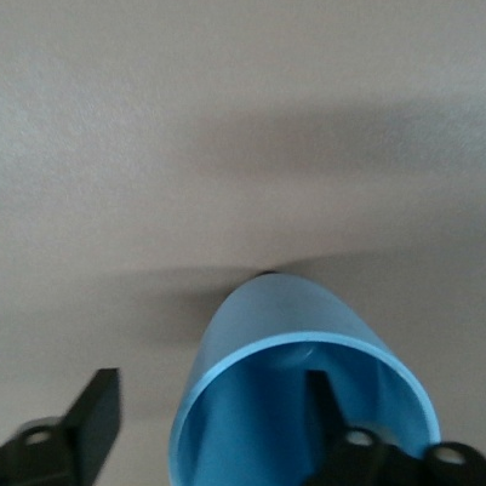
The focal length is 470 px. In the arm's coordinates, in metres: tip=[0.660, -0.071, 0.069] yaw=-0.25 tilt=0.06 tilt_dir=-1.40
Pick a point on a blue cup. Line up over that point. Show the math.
Blue cup: at (267, 336)
Spot straight below the gripper: (210, 409)
Offset right in the picture: about 0.017 m
Offset up in the picture: about 0.042 m
Picture right, in the arm's axes = (cos(yaw), sin(yaw)) = (cos(-0.25), sin(-0.25)) = (0.969, -0.247)
Picture up, in the arm's axes = (-sin(yaw), cos(yaw)) = (0.247, 0.969)
Move = offset right * picture right + offset up * picture up = 0.017 * (0.969, -0.247) + 0.042 * (0.247, 0.969) = (0.027, 0.036) m
Goal = tip + move = (0.660, -0.071) + (0.027, 0.036) = (0.687, -0.035) m
Length of the move = sqrt(0.027^2 + 0.036^2) = 0.045 m
Lined up already (within 0.02 m)? 0.045 >= 0.02, so no
